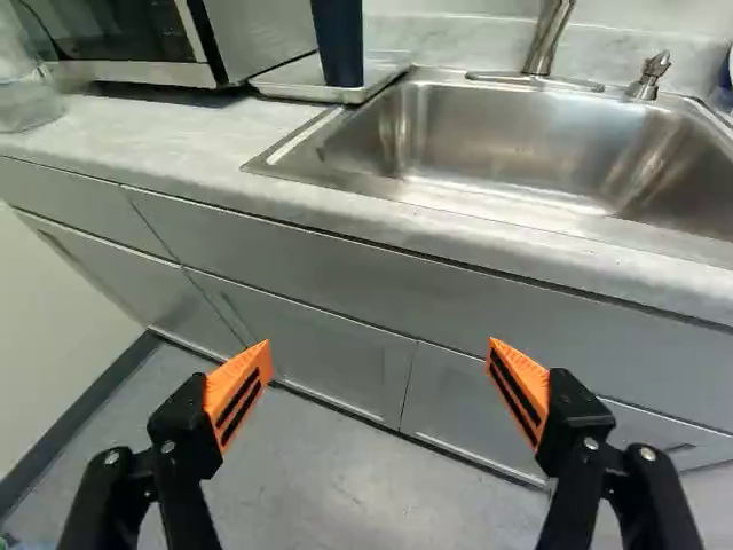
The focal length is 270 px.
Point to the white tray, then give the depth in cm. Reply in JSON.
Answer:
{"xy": [278, 84], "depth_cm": 47.1}

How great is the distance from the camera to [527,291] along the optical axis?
257 millimetres

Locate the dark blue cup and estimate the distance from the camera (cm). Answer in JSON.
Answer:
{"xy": [339, 40], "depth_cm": 43.6}

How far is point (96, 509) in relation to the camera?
3.27 inches

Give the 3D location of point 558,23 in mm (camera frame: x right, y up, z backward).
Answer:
(303, 441, -442)

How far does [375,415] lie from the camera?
2.728 feet

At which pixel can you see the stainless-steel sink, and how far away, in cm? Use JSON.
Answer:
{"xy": [493, 144], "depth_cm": 59.4}

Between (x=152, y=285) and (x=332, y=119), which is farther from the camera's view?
(x=152, y=285)

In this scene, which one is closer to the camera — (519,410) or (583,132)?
(519,410)

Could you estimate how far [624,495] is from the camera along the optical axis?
0.10 m

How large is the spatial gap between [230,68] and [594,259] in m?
0.58

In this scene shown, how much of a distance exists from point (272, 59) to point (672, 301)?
0.70 metres

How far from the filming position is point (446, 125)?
60.1 cm

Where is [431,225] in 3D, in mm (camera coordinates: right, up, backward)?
(49, 56, -250)

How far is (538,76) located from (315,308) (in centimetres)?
59.9

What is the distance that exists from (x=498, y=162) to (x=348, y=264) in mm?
489

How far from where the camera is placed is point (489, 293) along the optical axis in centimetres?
27.6

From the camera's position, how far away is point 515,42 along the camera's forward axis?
22.16 inches

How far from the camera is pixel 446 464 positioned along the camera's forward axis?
0.85 m
